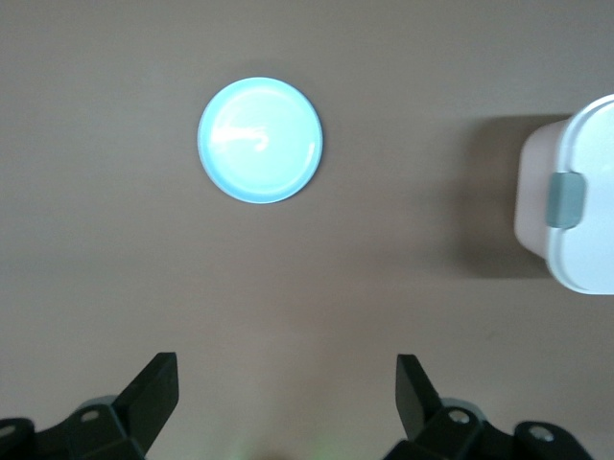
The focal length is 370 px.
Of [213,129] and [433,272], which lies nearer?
[213,129]

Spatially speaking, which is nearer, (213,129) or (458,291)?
(213,129)

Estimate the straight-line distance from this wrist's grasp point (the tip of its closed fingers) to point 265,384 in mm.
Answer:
545

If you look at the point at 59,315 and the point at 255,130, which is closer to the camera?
the point at 255,130

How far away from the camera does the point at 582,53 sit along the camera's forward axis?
540mm

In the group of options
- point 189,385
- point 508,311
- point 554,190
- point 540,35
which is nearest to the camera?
point 554,190

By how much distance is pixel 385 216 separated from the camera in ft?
1.96

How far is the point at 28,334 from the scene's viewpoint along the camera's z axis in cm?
65.4

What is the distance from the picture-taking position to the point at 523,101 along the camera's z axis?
55.5 cm

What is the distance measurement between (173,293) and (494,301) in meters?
0.54

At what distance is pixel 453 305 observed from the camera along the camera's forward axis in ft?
2.05

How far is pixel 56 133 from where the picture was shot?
22.88 inches

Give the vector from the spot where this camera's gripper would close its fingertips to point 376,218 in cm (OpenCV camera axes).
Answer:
(11.7, -8.8, 43.3)

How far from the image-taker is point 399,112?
1.847ft

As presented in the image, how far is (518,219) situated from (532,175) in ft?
0.26

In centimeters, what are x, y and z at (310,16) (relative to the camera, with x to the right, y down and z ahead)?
(0.1, -31.7, 53.8)

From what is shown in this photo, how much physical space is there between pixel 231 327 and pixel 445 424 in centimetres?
57.7

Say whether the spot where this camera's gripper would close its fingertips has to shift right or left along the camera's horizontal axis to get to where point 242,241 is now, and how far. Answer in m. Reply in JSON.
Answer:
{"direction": "left", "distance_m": 0.101}

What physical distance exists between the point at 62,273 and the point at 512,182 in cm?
75.6

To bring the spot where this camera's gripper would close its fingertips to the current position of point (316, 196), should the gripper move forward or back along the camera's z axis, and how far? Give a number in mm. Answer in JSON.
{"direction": "forward", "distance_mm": 428}

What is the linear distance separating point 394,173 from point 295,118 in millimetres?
175

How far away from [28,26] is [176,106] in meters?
0.24

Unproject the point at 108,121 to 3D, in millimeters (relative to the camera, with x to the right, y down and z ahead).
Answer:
(-313, -176, 575)

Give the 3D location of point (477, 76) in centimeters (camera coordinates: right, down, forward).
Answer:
(24.9, -23.5, 54.9)

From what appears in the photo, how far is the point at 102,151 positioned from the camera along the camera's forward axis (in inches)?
23.04

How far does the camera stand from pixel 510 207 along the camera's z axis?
1.931 ft

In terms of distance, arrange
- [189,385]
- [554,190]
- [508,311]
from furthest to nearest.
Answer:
[189,385]
[508,311]
[554,190]
